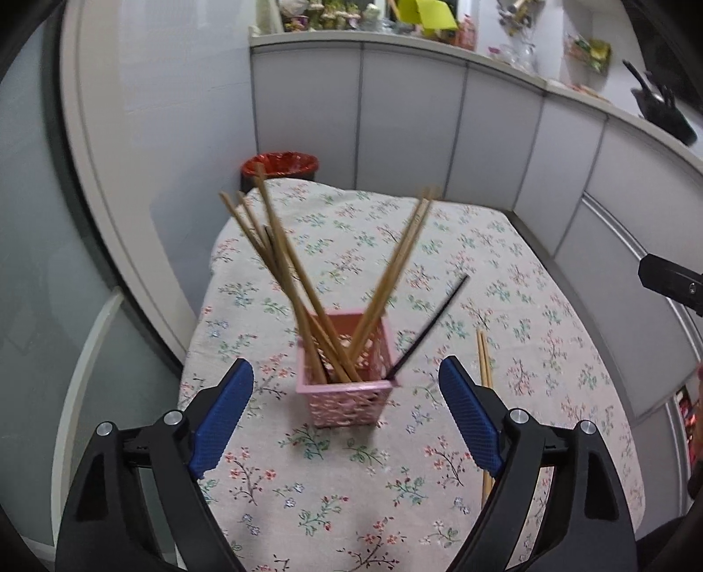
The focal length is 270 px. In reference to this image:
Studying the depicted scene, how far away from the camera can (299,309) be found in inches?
7.55

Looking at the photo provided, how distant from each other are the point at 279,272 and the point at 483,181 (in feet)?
3.86

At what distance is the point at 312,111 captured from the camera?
83.1 centimetres

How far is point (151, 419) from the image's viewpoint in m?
0.23

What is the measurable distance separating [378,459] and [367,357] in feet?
0.35

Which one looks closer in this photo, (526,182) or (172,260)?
(172,260)

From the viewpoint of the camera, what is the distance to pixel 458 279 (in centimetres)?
40.7

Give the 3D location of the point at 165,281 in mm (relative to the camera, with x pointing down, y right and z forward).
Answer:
(-11, -209, 263)

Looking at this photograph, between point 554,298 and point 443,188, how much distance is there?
827 millimetres

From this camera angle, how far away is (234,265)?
0.37 m

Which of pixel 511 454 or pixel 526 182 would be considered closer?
pixel 511 454

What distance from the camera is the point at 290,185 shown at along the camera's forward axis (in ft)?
1.74

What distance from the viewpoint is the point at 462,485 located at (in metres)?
0.20

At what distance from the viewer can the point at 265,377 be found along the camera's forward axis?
28.2 centimetres

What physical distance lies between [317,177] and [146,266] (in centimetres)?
92.3

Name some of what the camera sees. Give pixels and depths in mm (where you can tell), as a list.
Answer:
- black chopstick (429, 328)
- floral tablecloth (505, 291): 393 mm
- pink lattice holder (345, 387): 180 mm

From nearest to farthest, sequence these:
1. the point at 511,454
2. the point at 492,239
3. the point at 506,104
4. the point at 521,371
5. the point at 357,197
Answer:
the point at 511,454 < the point at 521,371 < the point at 492,239 < the point at 357,197 < the point at 506,104

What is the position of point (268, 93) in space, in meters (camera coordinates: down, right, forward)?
(-0.722, -0.286, 0.767)
